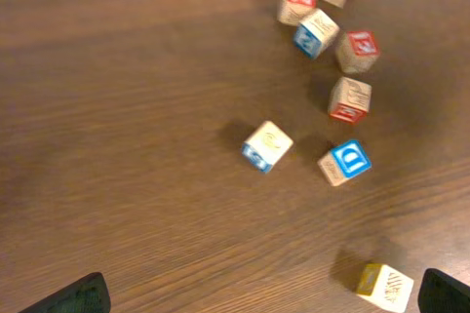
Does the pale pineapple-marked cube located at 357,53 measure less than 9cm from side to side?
Yes
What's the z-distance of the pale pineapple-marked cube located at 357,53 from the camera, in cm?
Around 32.6cm.
